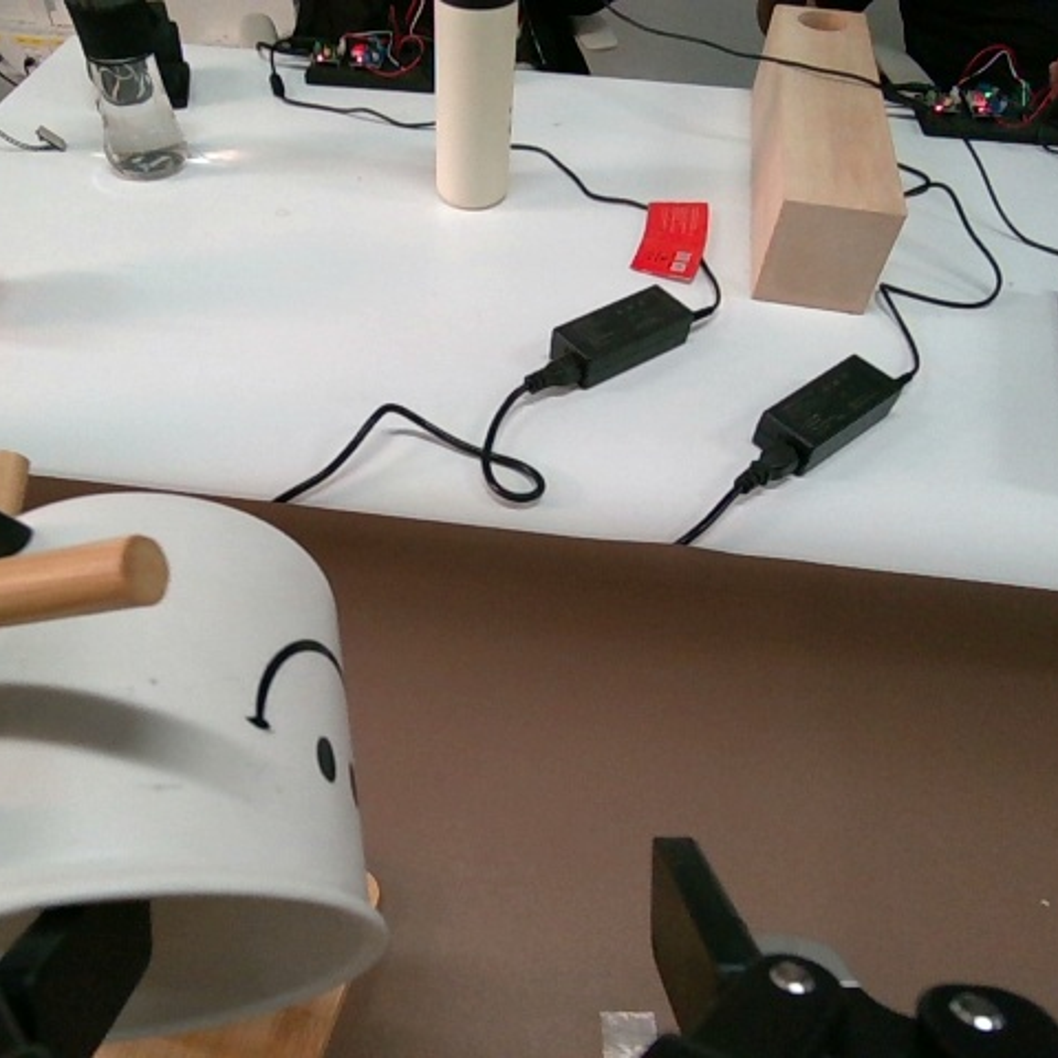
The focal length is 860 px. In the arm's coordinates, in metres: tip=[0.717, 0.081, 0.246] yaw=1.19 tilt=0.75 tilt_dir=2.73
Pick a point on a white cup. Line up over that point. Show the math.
White cup: pixel (155, 754)
Where the gripper would land: (422, 1046)
Offset right in the image ≈ -0.040 m
Offset up in the image ≈ 0.006 m
Image right, in the arm's axes = (cos(yaw), sin(yaw)) = (cos(1.19), sin(1.19)) = (0.372, 0.928)
Image up, in the arm's axes = (-sin(yaw), cos(yaw)) = (-0.928, 0.372)
Move = offset right × image right + offset up × image up = -0.040 × (0.372, 0.928) + 0.006 × (-0.928, 0.372) = (-0.020, -0.035) m
Goal = tip + move = (0.717, 0.081) + (-0.020, -0.035) = (0.697, 0.046) m
Length of the move = √((-0.020)² + (-0.035)²) = 0.040 m
Lined up already (within 0.02 m)? 0.040 ≥ 0.02, so no
